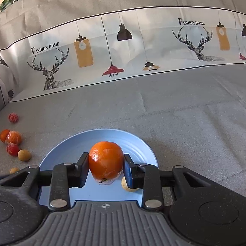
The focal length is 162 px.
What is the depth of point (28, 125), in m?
0.423
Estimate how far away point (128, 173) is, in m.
0.102
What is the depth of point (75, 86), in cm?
54.6
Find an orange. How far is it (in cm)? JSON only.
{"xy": [106, 163], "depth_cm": 12.0}
